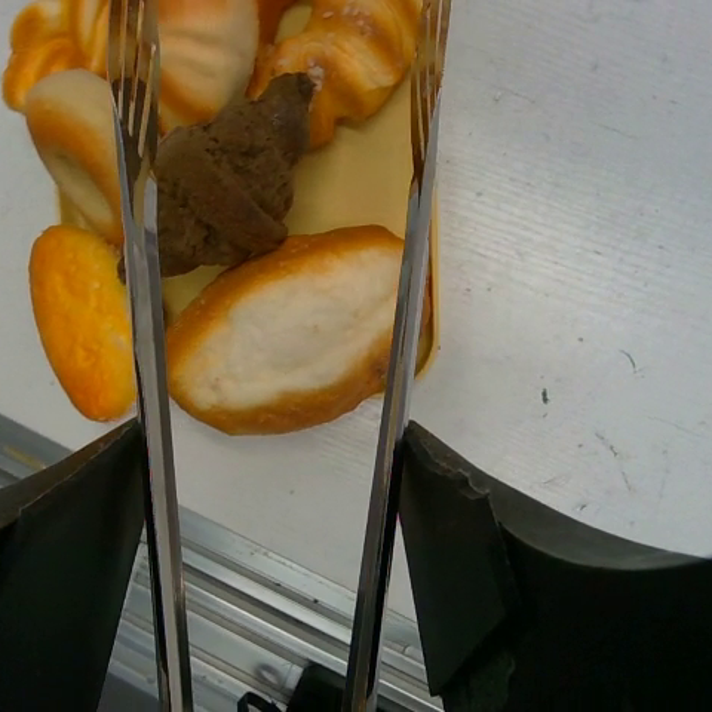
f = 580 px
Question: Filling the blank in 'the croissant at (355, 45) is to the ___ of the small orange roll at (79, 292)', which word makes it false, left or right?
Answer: left

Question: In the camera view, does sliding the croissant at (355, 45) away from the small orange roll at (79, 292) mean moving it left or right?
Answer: right

